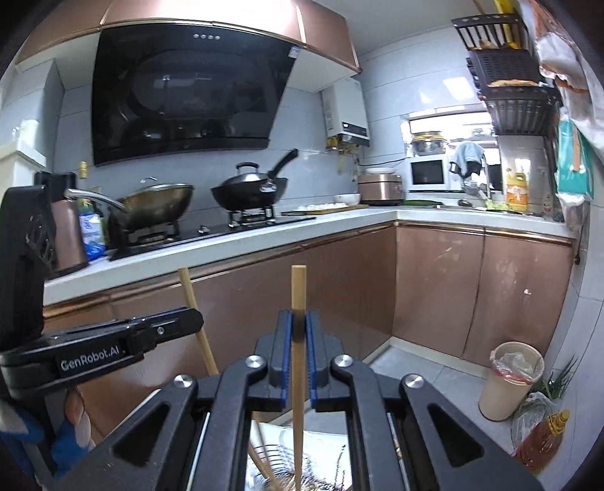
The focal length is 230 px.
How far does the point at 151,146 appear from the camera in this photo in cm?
78.5

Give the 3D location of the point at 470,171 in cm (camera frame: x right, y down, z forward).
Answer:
(90.8, -44.0, 92.1)

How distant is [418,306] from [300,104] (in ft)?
4.576

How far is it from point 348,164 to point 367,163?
0.604ft

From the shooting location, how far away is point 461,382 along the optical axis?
0.802m

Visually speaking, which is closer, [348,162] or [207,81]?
[207,81]

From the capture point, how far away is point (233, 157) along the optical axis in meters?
1.087

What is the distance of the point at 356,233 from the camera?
87.2 centimetres

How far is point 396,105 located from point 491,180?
858 mm

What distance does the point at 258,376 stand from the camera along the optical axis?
72 mm

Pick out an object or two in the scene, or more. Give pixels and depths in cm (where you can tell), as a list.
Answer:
- wire utensil holder [279, 476]
- bin [510, 382]
- L-shaped white counter [340, 223]: 79.0 cm
- microwave [427, 174]: 131.1 cm

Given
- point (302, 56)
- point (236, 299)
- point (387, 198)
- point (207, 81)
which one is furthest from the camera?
point (387, 198)

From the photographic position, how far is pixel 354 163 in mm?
1633

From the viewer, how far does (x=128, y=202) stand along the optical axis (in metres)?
0.517

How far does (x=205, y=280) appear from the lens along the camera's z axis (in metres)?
0.536

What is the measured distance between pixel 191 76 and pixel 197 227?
27.36 inches

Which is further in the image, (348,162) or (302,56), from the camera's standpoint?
(348,162)

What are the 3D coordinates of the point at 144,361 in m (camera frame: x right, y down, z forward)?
(-0.391, 0.271, 0.446)
